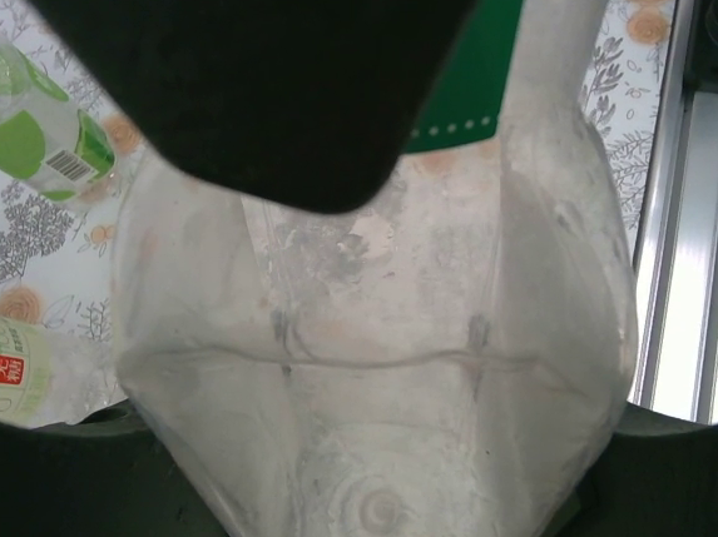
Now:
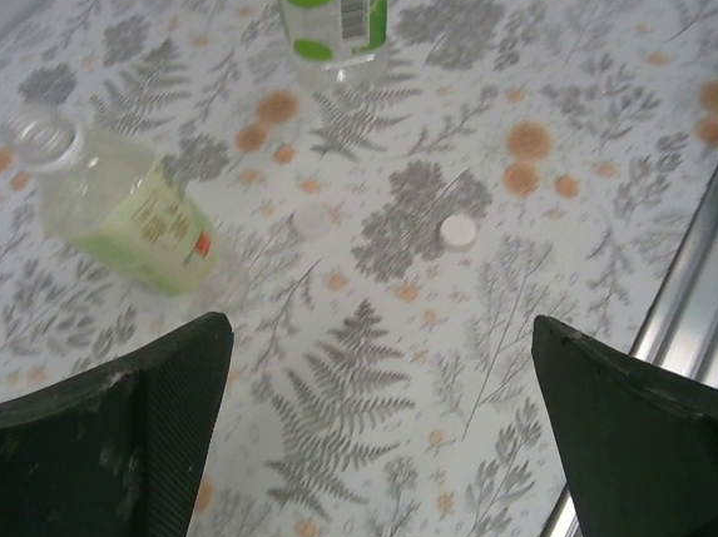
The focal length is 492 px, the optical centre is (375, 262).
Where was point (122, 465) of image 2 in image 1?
on the gripper
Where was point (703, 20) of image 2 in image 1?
out of view
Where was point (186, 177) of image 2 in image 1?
[22, 254]
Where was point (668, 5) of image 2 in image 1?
out of view
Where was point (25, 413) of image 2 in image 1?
on the gripper
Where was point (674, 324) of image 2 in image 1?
[666, 280]
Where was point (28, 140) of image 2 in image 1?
out of view
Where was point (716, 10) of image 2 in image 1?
out of view
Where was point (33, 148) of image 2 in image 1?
out of view
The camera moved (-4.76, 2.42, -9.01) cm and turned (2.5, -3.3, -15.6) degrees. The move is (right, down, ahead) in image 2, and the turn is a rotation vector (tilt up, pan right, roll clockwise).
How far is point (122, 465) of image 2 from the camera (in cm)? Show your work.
Same point in image 1: it moves with the camera, so can't triangulate
Estimated depth ≈ 8.2 cm
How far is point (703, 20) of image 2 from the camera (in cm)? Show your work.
Same point in image 1: out of view, so can't triangulate
Estimated depth ≈ 47.7 cm
